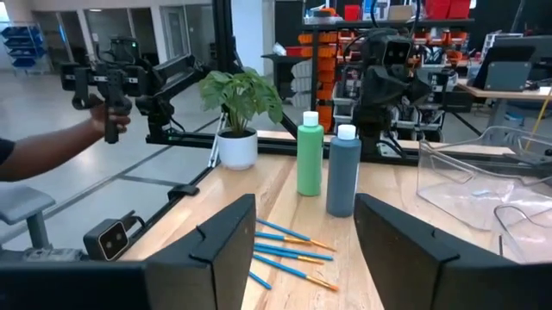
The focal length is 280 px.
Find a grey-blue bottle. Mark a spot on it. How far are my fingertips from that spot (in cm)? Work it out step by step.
Where the fingertips would meet: at (304, 203), depth ≈ 10.9 cm
Grey-blue bottle: at (346, 145), depth ≈ 44.0 cm
Ahead = object depth - fingertip depth = 44.0 - 10.9 = 33.1 cm
Right of the fingertips ≈ 9.8 cm
Down from the fingertips ≈ -3.6 cm
Distance = √(ahead² + right² + down²) = √(33.1² + 9.8² + (-3.6)²) = 34.7 cm
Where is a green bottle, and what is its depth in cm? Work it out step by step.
Location: (311, 130)
Edge pixels: (308, 195), (311, 111)
Apparent size = √((311 - 308)² + (195 - 111)²) = 84 px
True size ≈ 16.8 cm
Depth = focal length × true size / apparent size = 280 × 16.8 / 84 = 56.0 cm
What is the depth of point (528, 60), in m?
1.86
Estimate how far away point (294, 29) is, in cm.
433.8
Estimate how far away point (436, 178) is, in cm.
50.8
